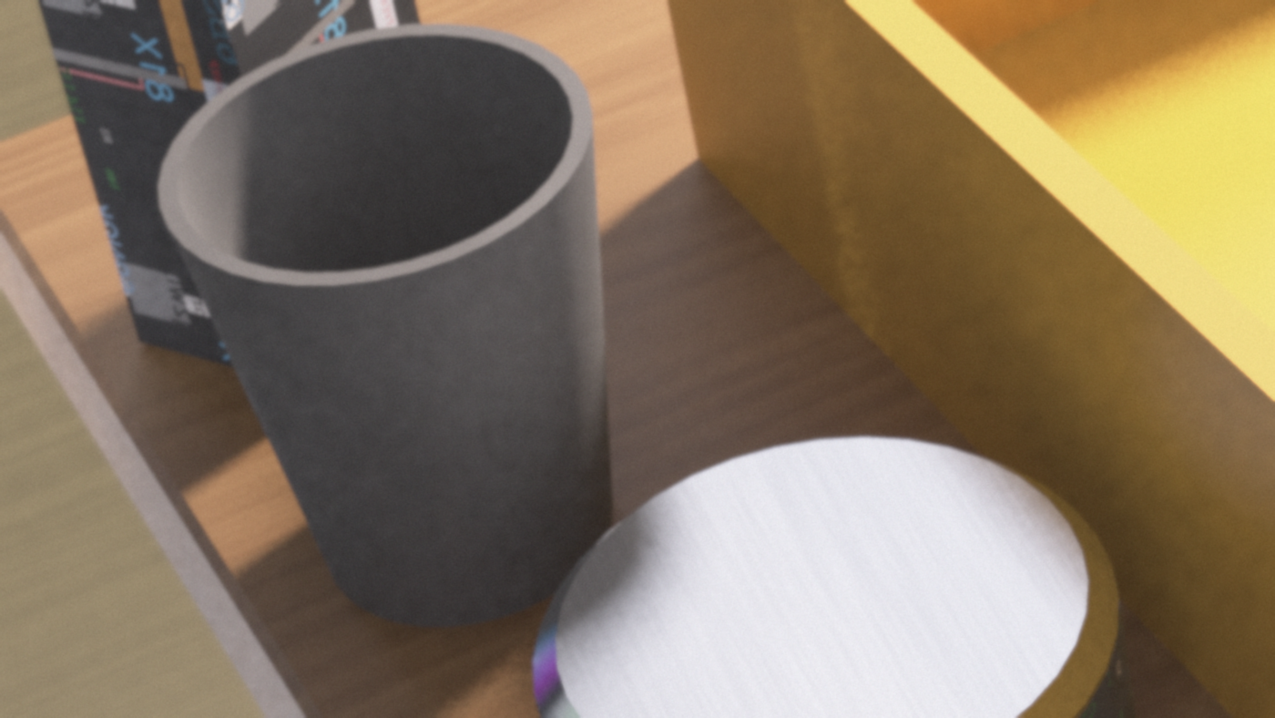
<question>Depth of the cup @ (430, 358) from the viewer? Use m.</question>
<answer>Estimated at 0.683 metres.</answer>
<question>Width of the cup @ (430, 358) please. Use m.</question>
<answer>Roughly 0.059 metres.</answer>
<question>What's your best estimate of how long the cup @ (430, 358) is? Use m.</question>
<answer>around 0.093 metres</answer>
